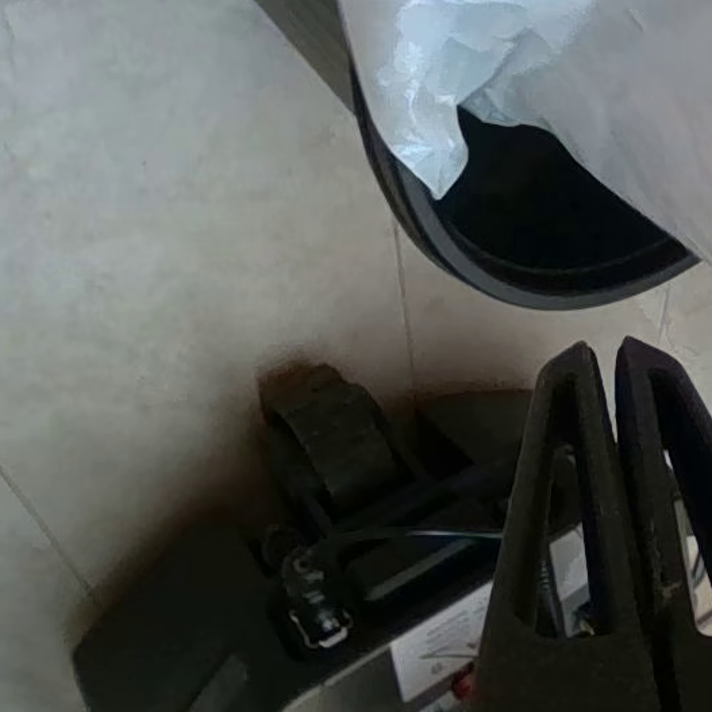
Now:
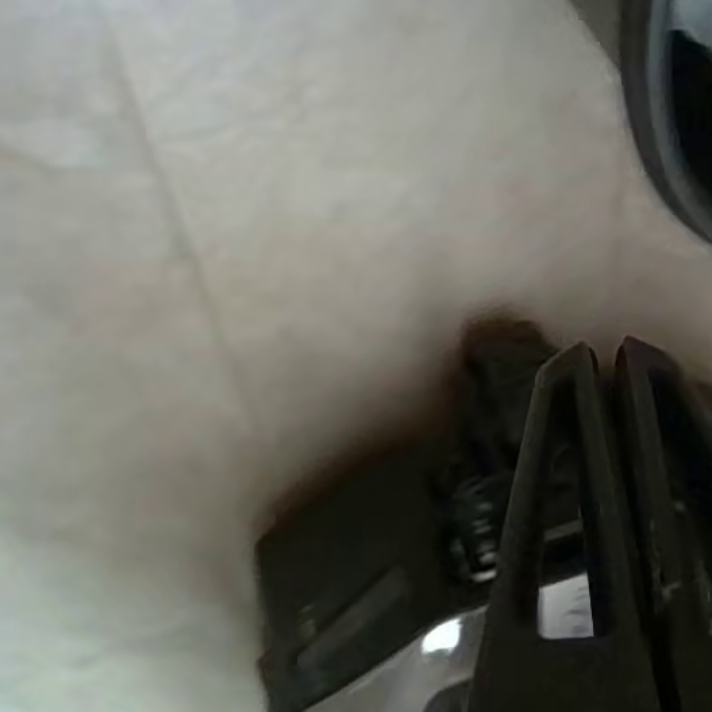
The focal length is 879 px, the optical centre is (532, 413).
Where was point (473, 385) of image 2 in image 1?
[279, 441]
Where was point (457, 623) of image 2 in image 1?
[312, 698]
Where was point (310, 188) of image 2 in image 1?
[53, 270]
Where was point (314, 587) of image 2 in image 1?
[145, 690]
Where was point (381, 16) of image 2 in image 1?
[98, 79]
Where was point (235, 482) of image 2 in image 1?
[35, 592]
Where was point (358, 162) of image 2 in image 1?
[104, 234]
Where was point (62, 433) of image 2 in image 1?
out of view
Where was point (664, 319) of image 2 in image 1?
[462, 333]
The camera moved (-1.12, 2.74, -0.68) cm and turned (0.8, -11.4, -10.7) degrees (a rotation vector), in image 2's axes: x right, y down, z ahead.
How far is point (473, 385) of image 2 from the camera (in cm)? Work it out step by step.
Match in image 1: (279, 441)
Lens distortion: small
Without the rotation = (279, 441) rotated by (-0.8, 11.4, 10.7) degrees = (458, 422)
Shift in y = 422 - 385 = 37 px
Pixels from centre = 422 - 413 = 9 px
Depth = (focal length * move down - pixels from centre * move ahead) / shift = (879 * 2.74 - 9 * (-0.68)) / 37 = (2408.46 - (-6.12)) / 37 = 2414.58 / 37 = 65.3 cm
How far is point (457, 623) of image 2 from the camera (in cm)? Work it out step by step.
Match in image 1: (312, 698)
Lens distortion: small
Without the rotation = (312, 698) rotated by (-0.8, 11.4, 10.7) degrees = (442, 673)
Shift in y = 673 - 623 = 50 px
Pixels from centre = 673 - 413 = 260 px
Depth = (focal length * move down - pixels from centre * move ahead) / shift = (879 * 2.74 - 260 * (-0.68)) / 50 = (2408.46 - (-176.8)) / 50 = 2585.26 / 50 = 51.7 cm
